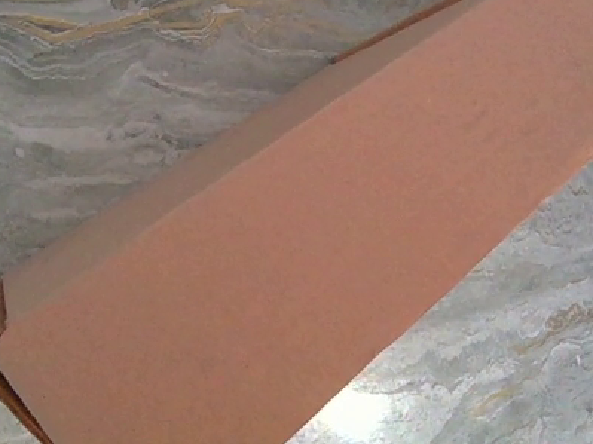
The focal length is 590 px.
For this image, determine the depth of the paper box at (326,254). (Unit: inches) Answer: 3.8 inches.
Which of these two is further from the camera: pixel (226,40), pixel (354,196)? Answer: Pixel (226,40).
I need to know if pixel (474,236) is closer than 2 inches to the camera. Yes or no? Answer: No.
